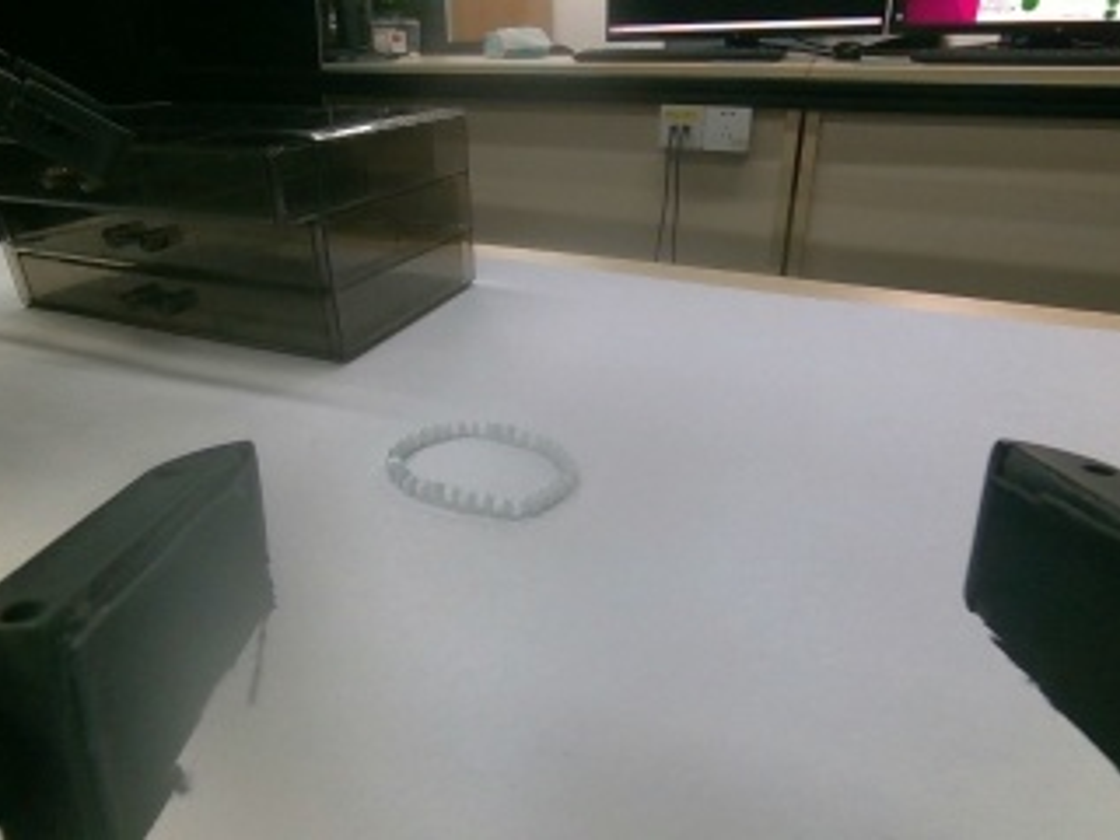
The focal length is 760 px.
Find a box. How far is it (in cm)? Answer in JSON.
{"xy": [274, 229], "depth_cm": 34.7}
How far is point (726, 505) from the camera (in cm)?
25.4
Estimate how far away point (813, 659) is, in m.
0.193
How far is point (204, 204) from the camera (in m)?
0.354
